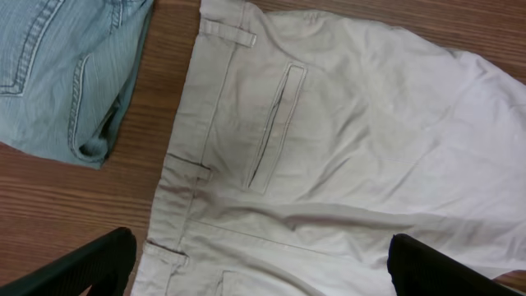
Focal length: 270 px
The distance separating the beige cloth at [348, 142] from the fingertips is 22.6 cm.
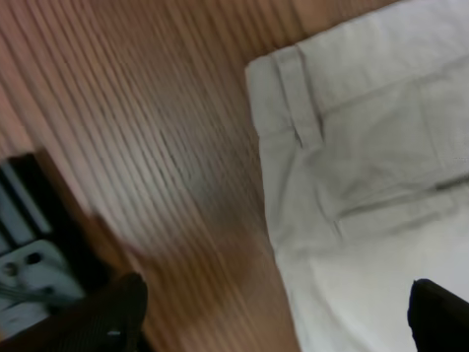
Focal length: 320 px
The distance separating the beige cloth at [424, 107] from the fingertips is 14.6 cm.
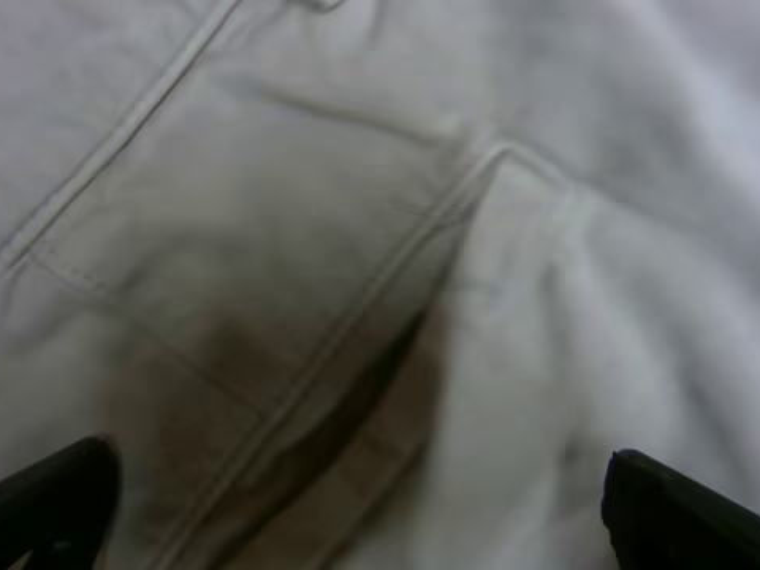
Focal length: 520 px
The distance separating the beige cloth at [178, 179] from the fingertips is 7.0 cm.
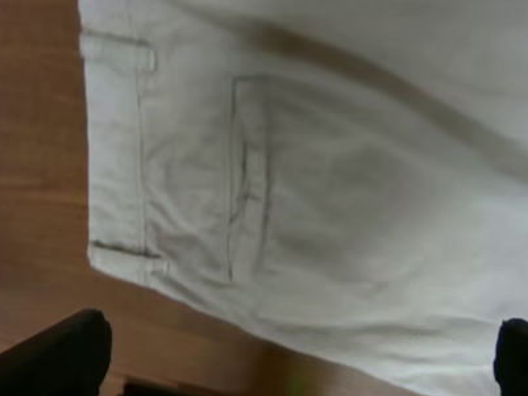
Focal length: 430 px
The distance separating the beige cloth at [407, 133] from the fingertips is 15.3 cm.
